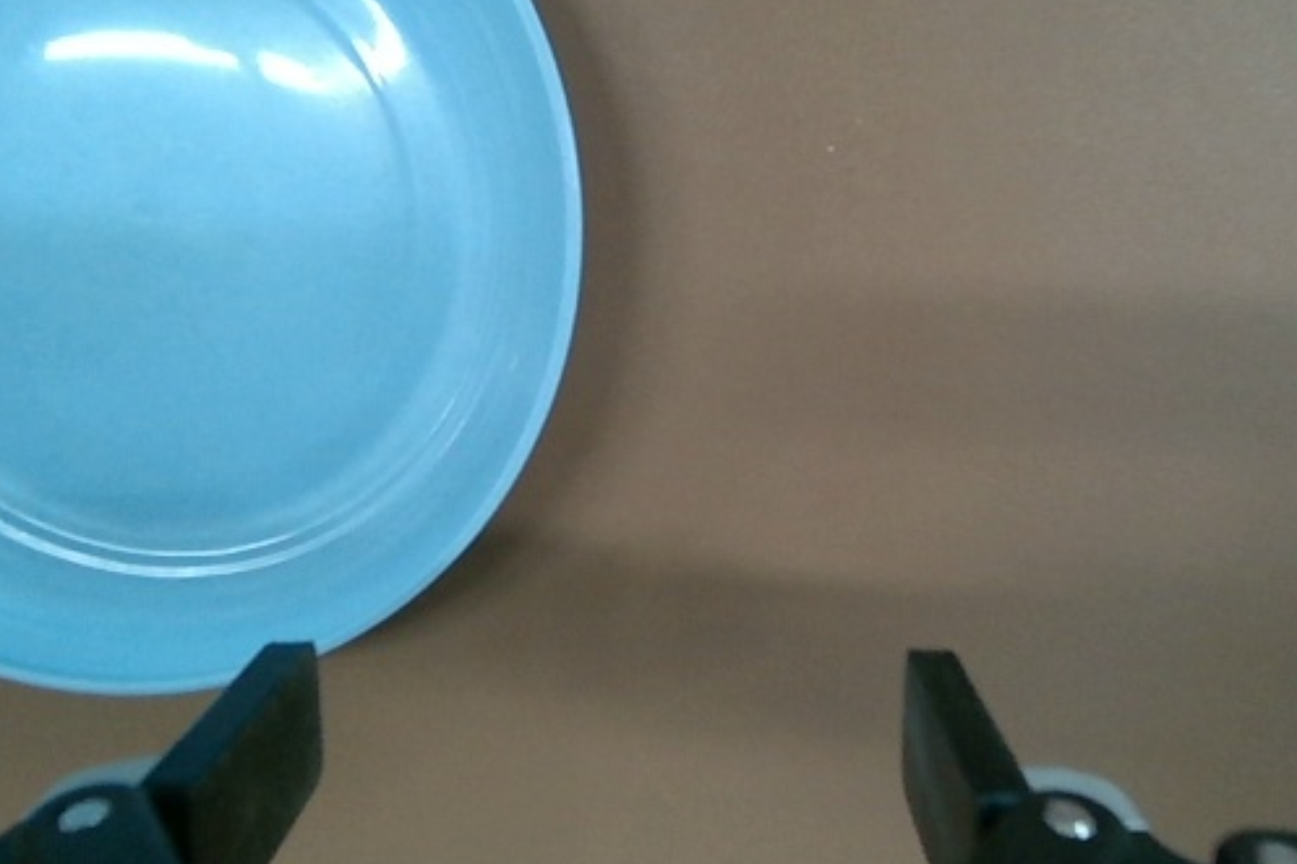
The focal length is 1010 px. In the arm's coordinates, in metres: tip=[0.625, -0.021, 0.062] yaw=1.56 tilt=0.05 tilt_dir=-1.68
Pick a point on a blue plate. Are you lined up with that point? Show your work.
Blue plate: at (215, 199)
Where the gripper would land: (650, 542)
Gap right in the image ≈ -0.092 m
Gap up in the image ≈ 0.078 m
Image right, in the arm's axes = (cos(yaw), sin(yaw)) = (cos(1.56), sin(1.56)) = (0.011, 1.000)
Image up, in the arm's axes = (-sin(yaw), cos(yaw)) = (-1.000, 0.011)
Move = gap right · image right + gap up · image up = -0.092 · (0.011, 1.000) + 0.078 · (-1.000, 0.011) = (-0.079, -0.091) m
Target = tip + move = (0.625, -0.021) + (-0.079, -0.091) = (0.546, -0.112) m
Distance to move = √((-0.079)² + (-0.091)²) = 0.121 m
Lined up (within 0.02 m)? 0.121 ≥ 0.02, so no
